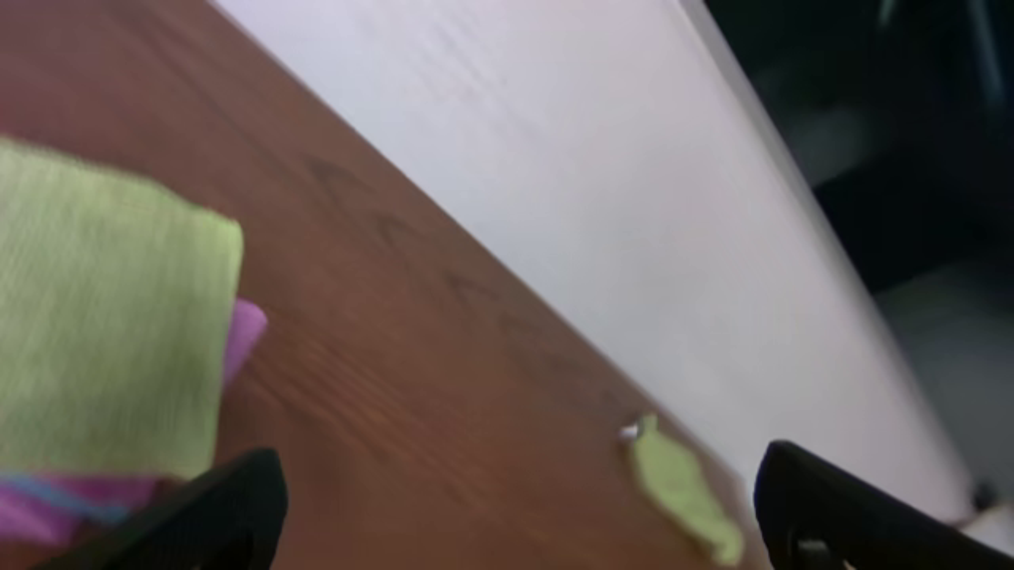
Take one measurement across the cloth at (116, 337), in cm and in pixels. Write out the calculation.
Real size ≈ 14.1 cm
Edges: (113, 472), (121, 173)
Apparent size = sqrt((121 - 113)^2 + (472 - 173)^2) = 299 px
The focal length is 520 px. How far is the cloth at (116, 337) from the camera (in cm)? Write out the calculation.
Distance from the camera = focal length * real size / apparent size = 520 * 14.1 / 299 = 24.5 cm
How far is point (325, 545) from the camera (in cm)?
36.8
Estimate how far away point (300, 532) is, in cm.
35.8
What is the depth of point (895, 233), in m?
0.770
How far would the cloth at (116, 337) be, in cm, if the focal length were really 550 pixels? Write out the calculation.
Distance from the camera = focal length * real size / apparent size = 550 * 14.1 / 299 = 25.9 cm
